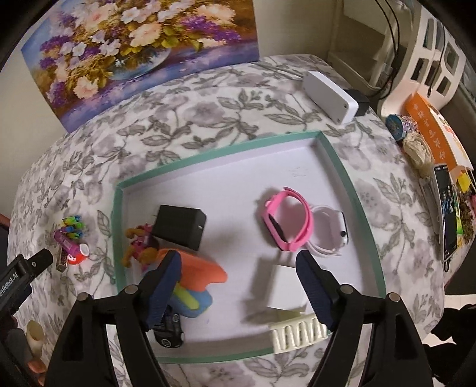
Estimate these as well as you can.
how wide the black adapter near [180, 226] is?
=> Close to 3.9 cm.
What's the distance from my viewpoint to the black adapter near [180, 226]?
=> The camera is 17.9 cm from the black adapter near [180, 226].
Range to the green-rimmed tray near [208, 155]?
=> The depth is 21.3 cm.
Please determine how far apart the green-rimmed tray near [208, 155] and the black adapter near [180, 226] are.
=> Somewhere around 9.1 cm.
